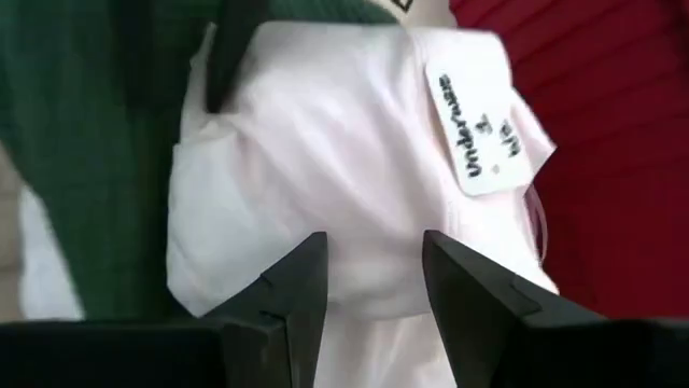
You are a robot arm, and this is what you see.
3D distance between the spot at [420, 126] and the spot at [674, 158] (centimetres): 26.6
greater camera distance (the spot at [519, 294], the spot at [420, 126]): spot at [420, 126]
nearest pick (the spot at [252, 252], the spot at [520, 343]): spot at [520, 343]
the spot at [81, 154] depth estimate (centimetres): 10.5
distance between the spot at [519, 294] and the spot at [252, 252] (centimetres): 6.9
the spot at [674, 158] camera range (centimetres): 25.9
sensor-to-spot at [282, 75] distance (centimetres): 10.8
